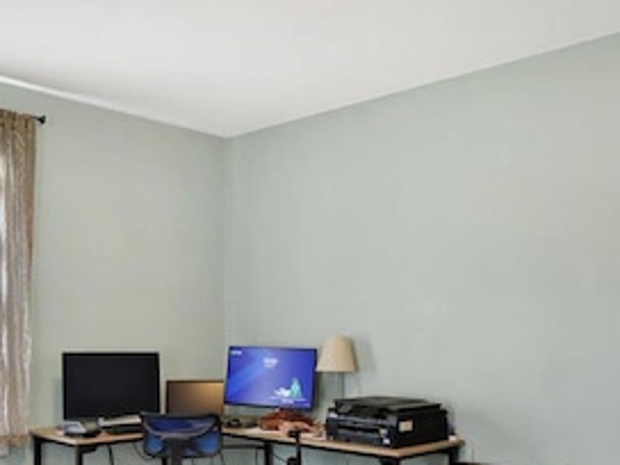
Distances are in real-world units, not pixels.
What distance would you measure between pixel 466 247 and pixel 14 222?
225 centimetres

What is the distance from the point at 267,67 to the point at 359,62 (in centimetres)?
44

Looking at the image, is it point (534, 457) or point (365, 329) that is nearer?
point (534, 457)

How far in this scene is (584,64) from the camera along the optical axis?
336 cm

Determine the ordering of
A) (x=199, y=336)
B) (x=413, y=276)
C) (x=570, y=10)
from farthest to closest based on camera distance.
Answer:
(x=199, y=336), (x=413, y=276), (x=570, y=10)

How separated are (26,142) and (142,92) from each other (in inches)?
25.6

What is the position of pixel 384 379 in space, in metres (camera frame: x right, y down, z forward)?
(0.40, 0.78, 4.02)

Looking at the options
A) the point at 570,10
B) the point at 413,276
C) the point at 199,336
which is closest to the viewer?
the point at 570,10

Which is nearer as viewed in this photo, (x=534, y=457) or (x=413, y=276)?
(x=534, y=457)

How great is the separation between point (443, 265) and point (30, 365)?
217cm

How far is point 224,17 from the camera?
319cm

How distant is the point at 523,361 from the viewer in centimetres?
344

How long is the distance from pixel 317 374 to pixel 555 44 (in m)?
2.14

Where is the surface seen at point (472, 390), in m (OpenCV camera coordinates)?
(0.78, 0.76, 3.62)

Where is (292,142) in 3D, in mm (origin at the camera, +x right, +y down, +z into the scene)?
(-96, -532, 4668)

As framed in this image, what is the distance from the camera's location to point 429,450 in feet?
11.3

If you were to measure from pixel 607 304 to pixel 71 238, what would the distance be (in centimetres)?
276

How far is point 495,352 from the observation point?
3.55 meters

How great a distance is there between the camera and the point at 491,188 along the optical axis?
3649mm

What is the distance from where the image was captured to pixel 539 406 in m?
3.36

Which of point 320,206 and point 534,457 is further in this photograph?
point 320,206

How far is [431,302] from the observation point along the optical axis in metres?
3.84

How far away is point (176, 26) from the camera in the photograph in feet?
10.8
